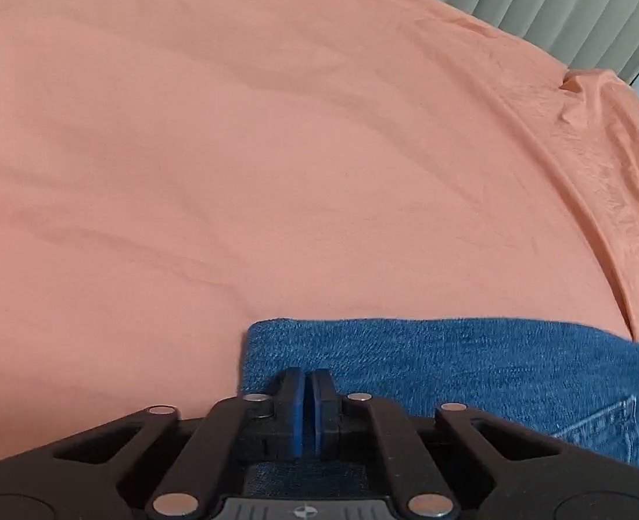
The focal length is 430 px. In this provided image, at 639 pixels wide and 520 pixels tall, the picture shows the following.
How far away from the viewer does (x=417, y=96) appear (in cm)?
32.5

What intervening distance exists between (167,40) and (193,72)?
40 mm

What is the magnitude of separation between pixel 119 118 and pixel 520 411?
214 mm

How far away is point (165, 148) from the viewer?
0.186m

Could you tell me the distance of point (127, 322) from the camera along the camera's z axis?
0.437ft

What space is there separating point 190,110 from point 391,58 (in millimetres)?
225

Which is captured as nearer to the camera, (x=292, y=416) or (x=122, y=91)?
(x=292, y=416)

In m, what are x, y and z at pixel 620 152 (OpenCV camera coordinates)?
(0.420, -0.154, 0.488)

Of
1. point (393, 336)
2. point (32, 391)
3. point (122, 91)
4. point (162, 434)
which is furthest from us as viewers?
point (122, 91)

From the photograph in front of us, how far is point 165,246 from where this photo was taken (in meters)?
0.157

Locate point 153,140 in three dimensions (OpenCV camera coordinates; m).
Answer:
(-0.076, -0.056, 0.186)

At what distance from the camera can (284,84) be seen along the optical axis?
0.830 feet

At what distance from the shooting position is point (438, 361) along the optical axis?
14.2 centimetres

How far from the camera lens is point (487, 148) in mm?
318

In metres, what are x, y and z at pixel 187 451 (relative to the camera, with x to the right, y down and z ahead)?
(-0.025, 0.036, 0.074)

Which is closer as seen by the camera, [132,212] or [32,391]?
[32,391]

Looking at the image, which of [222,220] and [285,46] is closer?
[222,220]

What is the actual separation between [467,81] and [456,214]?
9.33 inches

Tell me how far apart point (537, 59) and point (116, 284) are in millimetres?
741

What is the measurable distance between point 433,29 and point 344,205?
413mm

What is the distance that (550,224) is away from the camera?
0.947 ft

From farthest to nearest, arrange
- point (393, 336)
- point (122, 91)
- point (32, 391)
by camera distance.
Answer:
point (122, 91) > point (393, 336) > point (32, 391)

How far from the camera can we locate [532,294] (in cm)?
22.7
